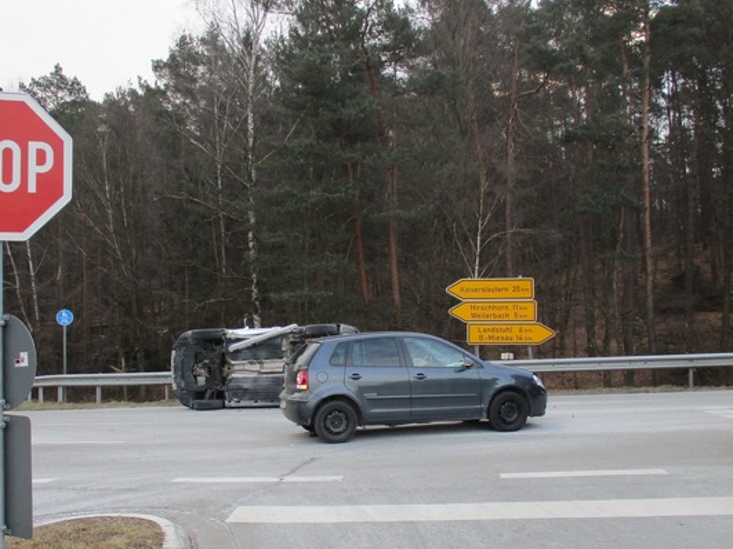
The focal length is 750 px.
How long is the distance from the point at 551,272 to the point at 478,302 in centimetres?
1833

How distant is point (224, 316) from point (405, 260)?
8.50 meters

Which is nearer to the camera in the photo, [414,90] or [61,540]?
[61,540]

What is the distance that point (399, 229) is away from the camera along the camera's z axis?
31588 millimetres

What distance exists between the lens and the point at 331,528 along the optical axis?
644cm

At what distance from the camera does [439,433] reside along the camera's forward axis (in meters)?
11.9

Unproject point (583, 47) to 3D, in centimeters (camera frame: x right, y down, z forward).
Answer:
(766, -803, 2710)

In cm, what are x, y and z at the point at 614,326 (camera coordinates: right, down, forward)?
(1167, 245, 3541)

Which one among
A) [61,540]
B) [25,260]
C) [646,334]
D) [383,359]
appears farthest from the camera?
[25,260]

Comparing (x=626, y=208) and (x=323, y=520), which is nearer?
(x=323, y=520)

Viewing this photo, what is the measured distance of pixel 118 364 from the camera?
39.8 metres

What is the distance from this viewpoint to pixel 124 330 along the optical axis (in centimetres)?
3800

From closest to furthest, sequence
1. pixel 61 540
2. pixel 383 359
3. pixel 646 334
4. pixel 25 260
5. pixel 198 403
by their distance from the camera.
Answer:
pixel 61 540
pixel 383 359
pixel 198 403
pixel 646 334
pixel 25 260

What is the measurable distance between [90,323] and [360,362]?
33709mm

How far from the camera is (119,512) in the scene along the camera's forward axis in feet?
23.7

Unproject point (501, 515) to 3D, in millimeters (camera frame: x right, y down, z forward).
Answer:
(1223, 2181, 6706)

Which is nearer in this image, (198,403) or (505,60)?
(198,403)

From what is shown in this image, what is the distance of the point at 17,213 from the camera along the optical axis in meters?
5.00

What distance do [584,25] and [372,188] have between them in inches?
401

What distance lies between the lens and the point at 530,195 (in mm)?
31368

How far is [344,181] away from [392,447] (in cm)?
1856

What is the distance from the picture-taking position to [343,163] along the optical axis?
27901 millimetres

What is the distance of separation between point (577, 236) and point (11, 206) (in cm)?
3378
